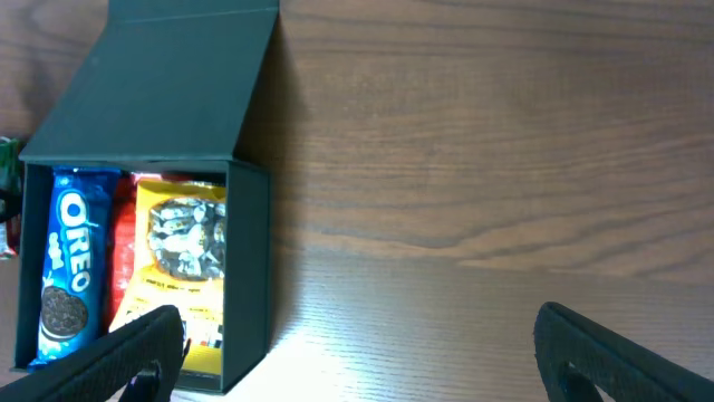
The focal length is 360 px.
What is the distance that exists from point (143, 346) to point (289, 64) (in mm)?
327

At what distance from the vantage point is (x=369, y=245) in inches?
13.31

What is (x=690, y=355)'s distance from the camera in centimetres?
28.9

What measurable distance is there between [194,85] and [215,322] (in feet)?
0.684

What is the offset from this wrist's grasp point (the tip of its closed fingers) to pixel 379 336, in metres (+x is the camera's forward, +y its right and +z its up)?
(0.238, 0.025, -0.092)

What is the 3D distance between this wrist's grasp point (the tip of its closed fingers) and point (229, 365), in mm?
226

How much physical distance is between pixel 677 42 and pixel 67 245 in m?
0.547

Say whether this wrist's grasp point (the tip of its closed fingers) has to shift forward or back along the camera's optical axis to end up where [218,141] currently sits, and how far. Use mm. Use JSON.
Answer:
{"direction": "forward", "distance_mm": 190}

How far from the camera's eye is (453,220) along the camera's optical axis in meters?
0.326

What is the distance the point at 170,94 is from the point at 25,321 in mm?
229

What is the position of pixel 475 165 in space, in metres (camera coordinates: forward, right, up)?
(0.325, 0.110, 0.030)

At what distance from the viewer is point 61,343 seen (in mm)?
302

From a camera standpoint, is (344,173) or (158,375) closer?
(158,375)

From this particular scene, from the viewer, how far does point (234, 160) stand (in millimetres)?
280

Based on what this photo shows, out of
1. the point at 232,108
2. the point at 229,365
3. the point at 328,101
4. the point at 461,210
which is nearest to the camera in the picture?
the point at 229,365

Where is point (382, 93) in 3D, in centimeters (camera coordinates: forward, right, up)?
(34.3, 2.7, 10.0)

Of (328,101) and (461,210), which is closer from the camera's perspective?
(461,210)

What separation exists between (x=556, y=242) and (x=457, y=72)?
175 mm

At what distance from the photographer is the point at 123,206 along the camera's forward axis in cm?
34.2

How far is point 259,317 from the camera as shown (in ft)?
1.091

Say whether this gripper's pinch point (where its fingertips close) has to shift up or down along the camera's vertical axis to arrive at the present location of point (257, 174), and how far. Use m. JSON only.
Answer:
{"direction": "up", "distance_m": 0.056}

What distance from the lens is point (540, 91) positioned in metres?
0.318

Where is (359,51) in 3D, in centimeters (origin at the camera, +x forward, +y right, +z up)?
(34.9, 0.6, 14.2)

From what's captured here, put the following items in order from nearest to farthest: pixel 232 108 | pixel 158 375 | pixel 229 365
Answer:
pixel 158 375 < pixel 229 365 < pixel 232 108

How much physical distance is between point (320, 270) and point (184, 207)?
0.443 feet

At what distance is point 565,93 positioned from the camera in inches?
12.40
